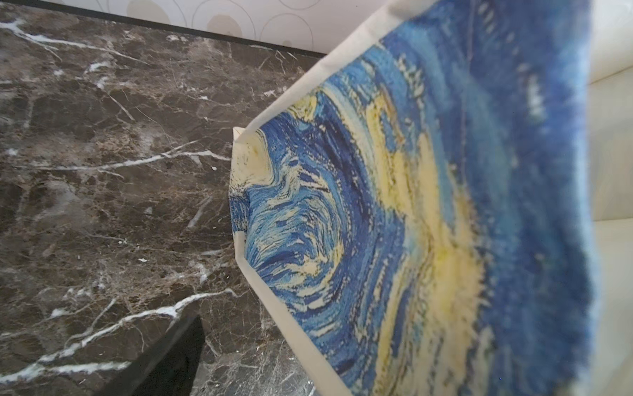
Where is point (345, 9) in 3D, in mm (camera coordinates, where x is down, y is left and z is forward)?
(-318, -53, 421)

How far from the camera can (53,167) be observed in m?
0.247

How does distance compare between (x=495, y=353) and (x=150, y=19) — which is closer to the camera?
(x=495, y=353)

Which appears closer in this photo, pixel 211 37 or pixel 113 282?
pixel 113 282

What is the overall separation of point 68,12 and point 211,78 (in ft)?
0.660

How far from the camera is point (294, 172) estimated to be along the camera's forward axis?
0.477ft

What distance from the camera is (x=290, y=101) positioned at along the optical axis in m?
0.138

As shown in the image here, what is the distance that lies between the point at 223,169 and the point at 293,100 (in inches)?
8.48

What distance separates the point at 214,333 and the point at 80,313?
11.8 centimetres

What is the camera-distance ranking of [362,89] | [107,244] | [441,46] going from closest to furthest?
[441,46] < [362,89] < [107,244]

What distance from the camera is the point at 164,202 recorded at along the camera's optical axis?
0.886 ft

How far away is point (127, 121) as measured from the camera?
0.289 metres

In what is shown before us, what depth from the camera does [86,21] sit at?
0.316m

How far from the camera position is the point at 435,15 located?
0.201 feet

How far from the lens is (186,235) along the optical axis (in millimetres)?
266

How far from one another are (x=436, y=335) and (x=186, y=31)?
0.476m

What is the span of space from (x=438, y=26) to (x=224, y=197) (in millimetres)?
278

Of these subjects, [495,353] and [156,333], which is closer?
[495,353]

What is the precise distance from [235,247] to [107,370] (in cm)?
14.1

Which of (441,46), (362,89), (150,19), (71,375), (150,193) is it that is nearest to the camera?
(441,46)

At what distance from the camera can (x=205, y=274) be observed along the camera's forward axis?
0.259 m

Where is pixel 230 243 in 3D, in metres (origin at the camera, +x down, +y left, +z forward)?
(0.049, 0.100, 0.278)

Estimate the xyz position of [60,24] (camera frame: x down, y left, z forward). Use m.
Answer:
(-0.210, 0.332, 0.303)
